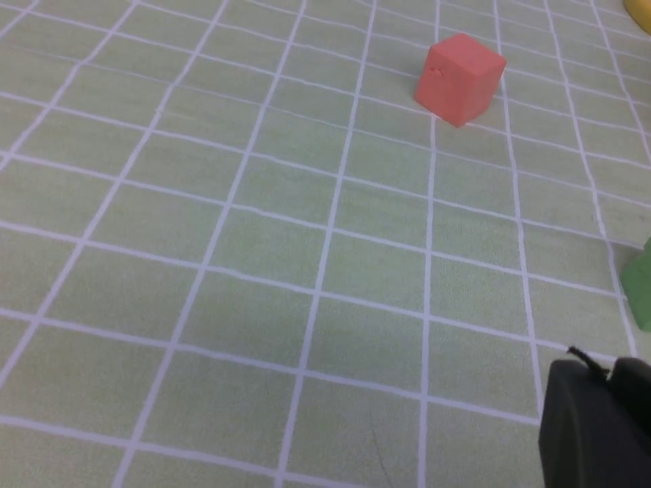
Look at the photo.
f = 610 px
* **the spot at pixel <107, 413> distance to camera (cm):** 20.7
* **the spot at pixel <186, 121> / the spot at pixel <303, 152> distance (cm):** 6.2
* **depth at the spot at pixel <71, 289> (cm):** 23.8
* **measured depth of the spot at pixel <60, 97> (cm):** 31.5
